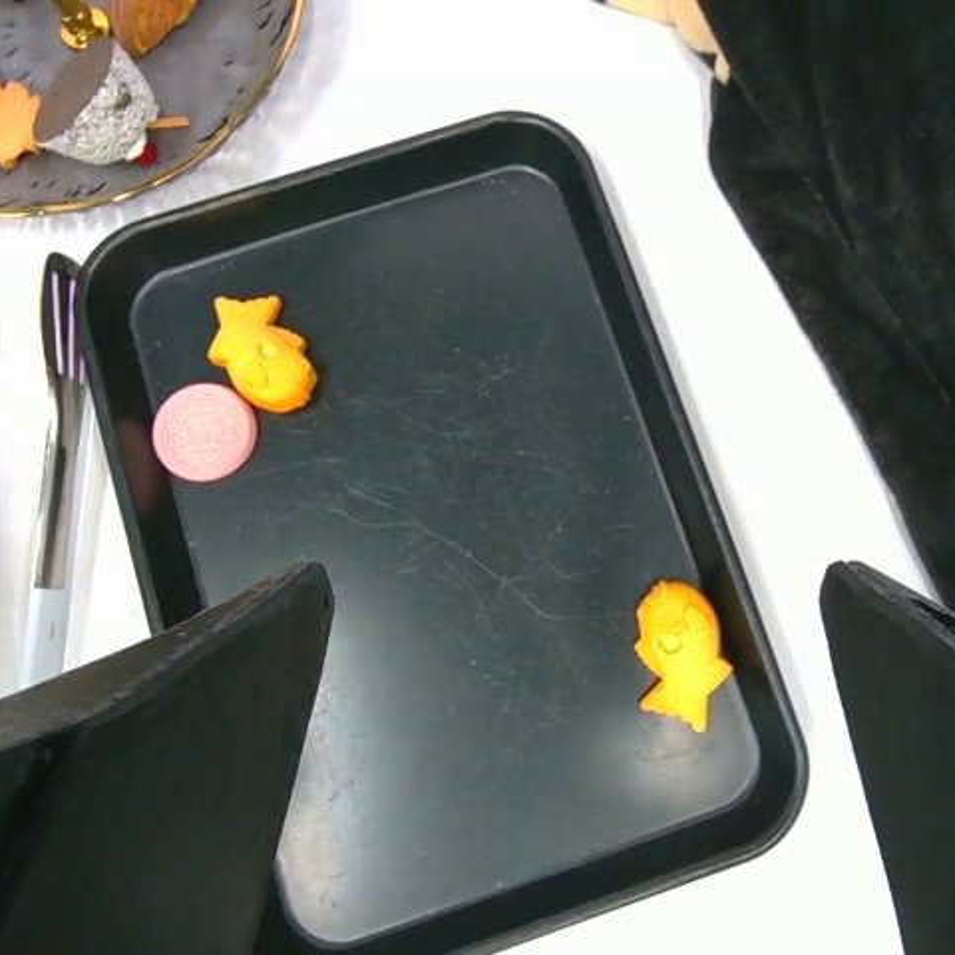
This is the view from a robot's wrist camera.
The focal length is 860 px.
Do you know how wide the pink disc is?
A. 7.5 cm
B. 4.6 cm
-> B
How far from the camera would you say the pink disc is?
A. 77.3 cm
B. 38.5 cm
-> B
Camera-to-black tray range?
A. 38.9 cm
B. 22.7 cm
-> A
